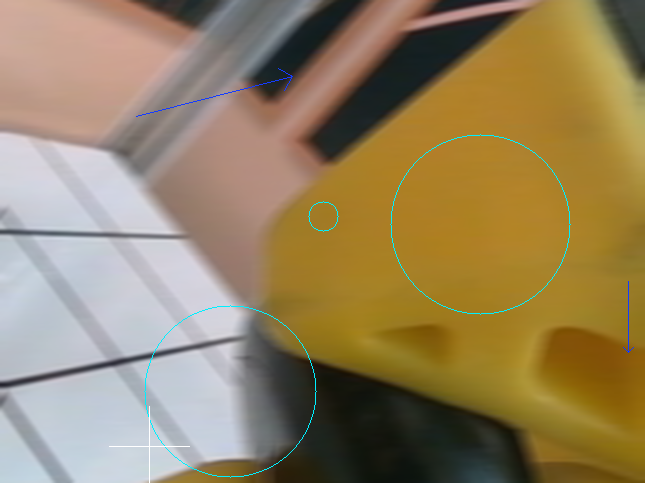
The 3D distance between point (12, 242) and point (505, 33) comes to 20 inches.
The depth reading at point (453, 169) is 3 inches.
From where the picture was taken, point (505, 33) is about 3 inches away.
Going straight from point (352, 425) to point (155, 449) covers 17 inches.
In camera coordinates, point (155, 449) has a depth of 19 inches.
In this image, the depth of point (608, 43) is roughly 3 inches.
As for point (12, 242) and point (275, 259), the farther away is point (12, 242).
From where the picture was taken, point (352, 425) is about 3 inches away.
